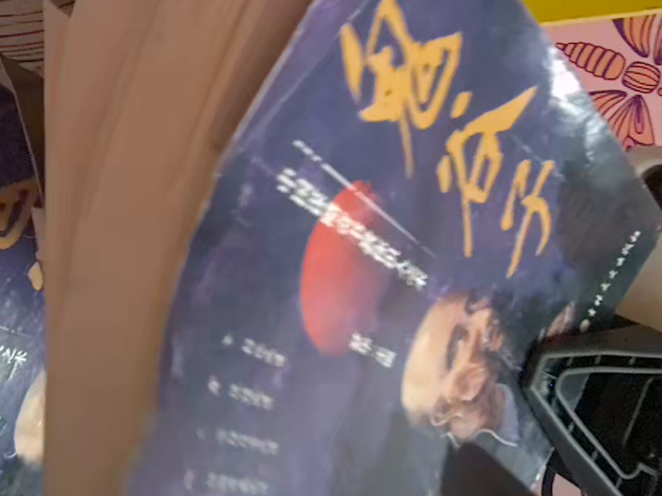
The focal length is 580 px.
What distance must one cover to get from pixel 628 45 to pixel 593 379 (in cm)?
59.4

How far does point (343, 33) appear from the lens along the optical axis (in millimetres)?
98

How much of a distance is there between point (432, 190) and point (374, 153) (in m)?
0.03

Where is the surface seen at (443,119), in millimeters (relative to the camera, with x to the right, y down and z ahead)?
(23, -27, 134)

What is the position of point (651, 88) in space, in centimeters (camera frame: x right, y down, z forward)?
(34.5, -17.6, 74.6)

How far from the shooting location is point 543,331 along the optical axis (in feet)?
0.77

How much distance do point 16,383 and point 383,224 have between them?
143mm

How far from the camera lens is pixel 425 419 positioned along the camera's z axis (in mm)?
176

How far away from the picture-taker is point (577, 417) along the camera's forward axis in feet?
0.90

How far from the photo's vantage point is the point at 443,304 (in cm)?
16.5

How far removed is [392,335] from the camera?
0.488ft

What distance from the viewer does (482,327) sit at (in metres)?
0.19

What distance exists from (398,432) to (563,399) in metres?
0.11

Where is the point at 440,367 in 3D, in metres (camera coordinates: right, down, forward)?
(0.026, 0.028, 0.175)

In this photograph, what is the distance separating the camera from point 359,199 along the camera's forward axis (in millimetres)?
119

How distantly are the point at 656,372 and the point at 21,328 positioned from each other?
0.780 feet

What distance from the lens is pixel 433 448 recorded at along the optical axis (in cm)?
18.4
